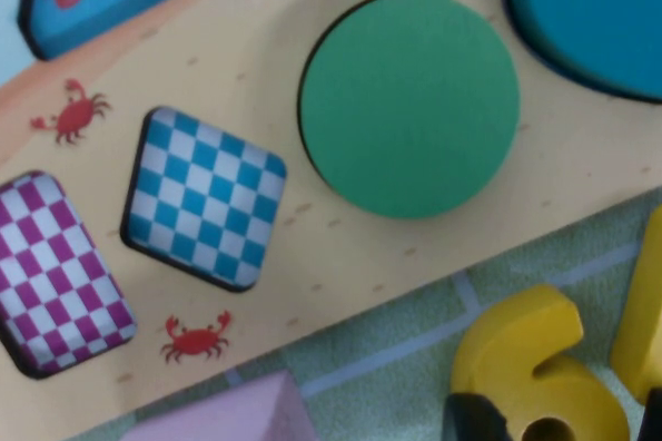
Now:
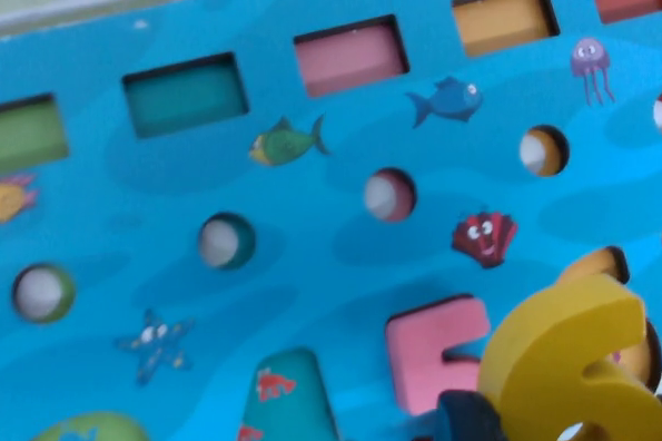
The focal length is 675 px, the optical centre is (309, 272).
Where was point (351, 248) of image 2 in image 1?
out of view
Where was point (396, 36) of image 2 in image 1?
out of view
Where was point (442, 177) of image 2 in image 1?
out of view
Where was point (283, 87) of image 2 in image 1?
out of view
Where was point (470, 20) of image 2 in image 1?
out of view
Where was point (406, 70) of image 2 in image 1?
out of view
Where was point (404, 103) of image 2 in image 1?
out of view
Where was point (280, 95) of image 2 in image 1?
out of view
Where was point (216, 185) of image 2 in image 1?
out of view
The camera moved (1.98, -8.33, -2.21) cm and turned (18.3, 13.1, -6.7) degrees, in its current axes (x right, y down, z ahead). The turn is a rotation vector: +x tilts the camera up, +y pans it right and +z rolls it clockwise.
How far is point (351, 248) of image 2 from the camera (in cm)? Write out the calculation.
In image 1: out of view, so can't triangulate
Depth by eye ≈ 14.9 cm
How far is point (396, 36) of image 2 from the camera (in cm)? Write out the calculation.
In image 1: out of view, so can't triangulate
Depth by eye ≈ 15.7 cm
